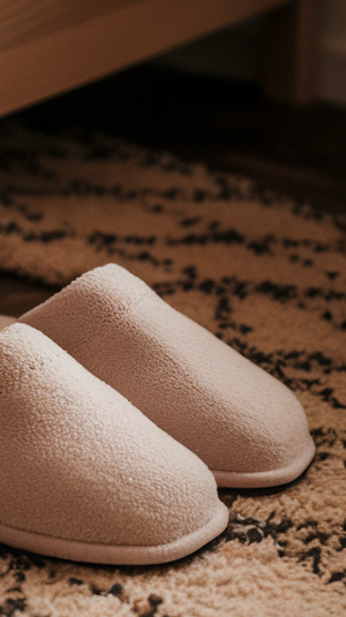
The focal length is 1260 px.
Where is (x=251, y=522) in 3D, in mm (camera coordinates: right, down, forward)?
(46, 125, 757)

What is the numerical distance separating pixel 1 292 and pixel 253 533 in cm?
36

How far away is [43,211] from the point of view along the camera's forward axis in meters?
1.15

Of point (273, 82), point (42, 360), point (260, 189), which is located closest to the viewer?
point (42, 360)

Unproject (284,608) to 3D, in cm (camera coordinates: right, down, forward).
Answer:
(6, 16, 69)

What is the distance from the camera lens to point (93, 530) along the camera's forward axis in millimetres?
703

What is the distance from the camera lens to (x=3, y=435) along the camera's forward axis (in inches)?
28.0

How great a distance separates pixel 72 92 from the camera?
4.90 feet

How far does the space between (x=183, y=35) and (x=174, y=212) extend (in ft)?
0.68

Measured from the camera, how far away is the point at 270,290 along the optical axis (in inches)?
40.9

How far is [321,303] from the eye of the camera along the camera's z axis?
3.35 ft

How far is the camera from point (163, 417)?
2.54 ft

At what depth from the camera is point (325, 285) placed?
105cm

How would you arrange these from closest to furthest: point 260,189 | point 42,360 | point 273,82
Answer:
point 42,360 < point 260,189 < point 273,82

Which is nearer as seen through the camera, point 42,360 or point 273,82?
point 42,360

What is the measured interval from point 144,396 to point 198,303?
243mm

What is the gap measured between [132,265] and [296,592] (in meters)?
0.42

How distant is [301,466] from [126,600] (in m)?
0.16

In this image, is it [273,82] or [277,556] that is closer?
[277,556]

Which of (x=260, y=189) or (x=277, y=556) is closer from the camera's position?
(x=277, y=556)

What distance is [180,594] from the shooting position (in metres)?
0.69

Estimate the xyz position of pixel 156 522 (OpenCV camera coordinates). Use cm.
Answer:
(-1, 12, 71)

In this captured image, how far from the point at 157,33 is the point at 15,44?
0.21 meters
